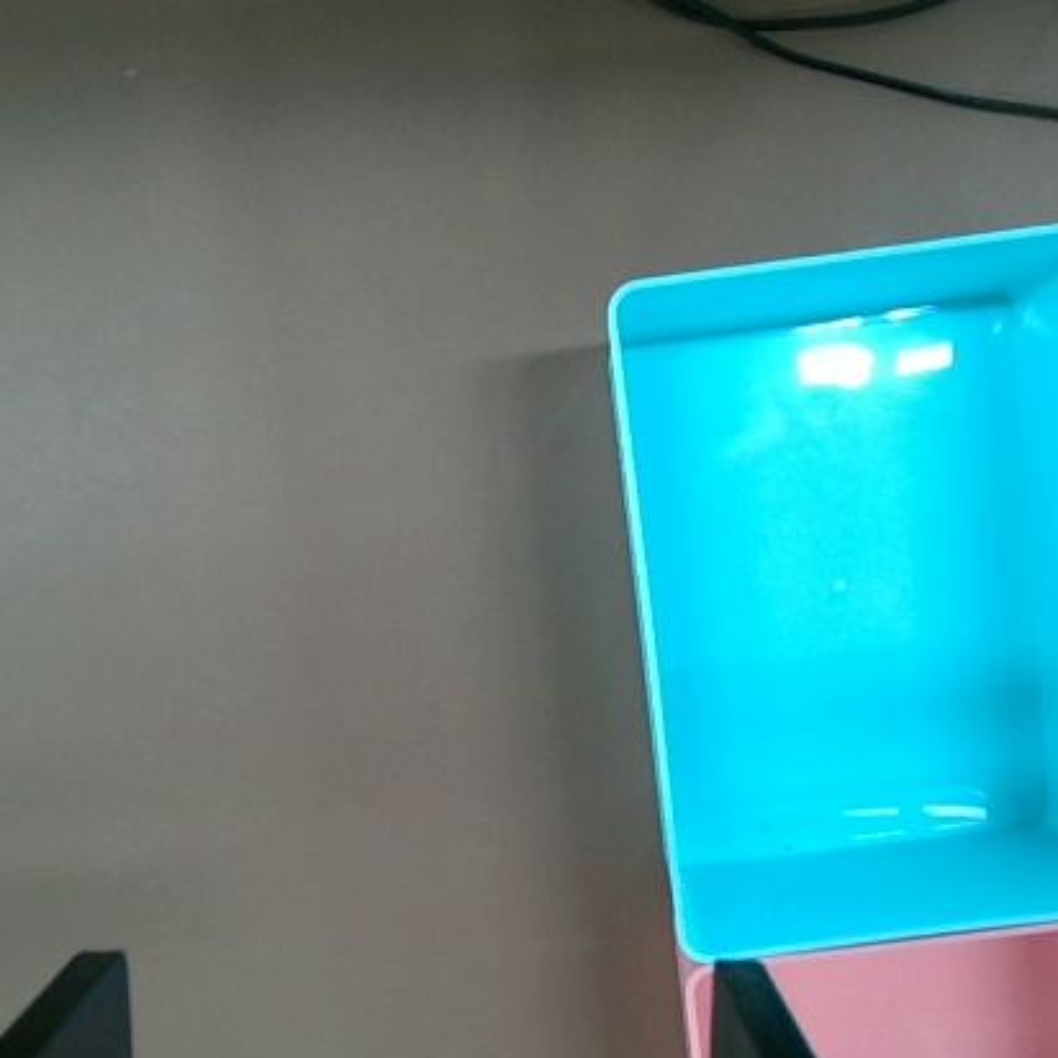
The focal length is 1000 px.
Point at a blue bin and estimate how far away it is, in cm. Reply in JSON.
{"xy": [889, 450], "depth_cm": 54.1}
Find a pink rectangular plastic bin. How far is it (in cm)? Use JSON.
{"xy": [1033, 1033], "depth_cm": 56.2}
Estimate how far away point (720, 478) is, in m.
0.545
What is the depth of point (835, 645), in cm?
55.2
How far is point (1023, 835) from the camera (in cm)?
55.1
